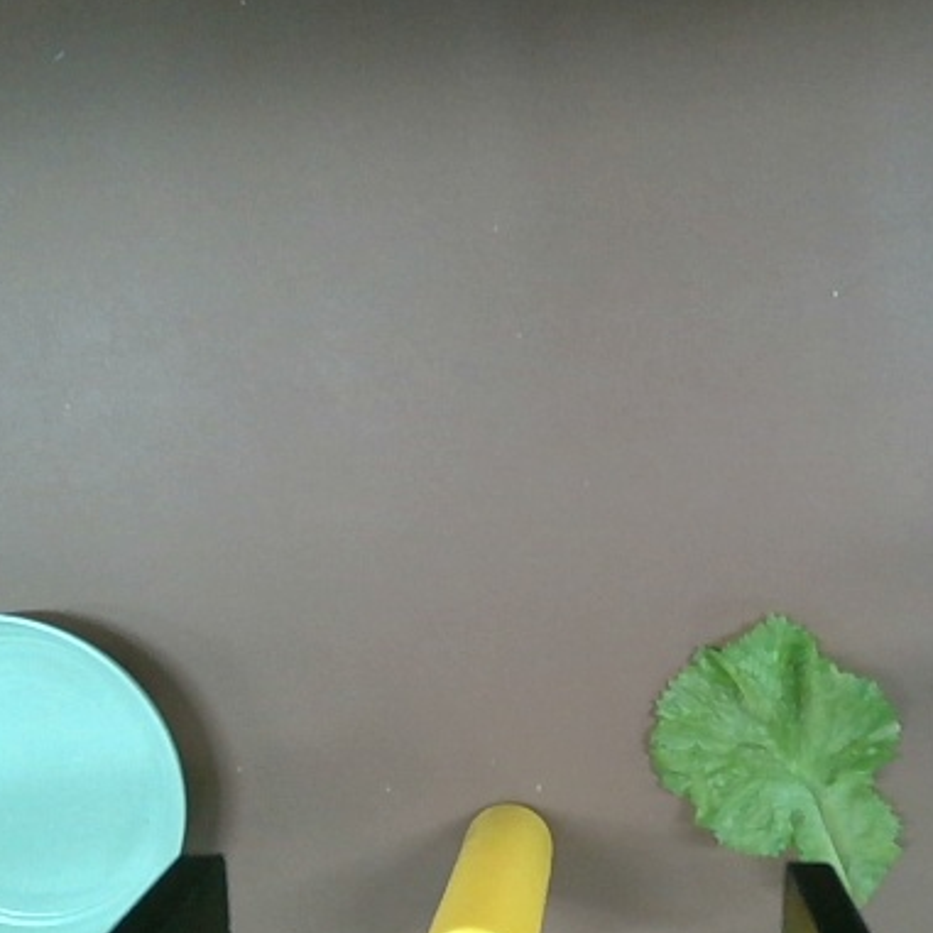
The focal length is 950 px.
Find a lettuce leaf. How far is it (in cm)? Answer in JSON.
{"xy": [775, 740], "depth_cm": 48.9}
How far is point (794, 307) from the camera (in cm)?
47.3
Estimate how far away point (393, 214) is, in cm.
47.4
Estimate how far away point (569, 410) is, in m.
0.48
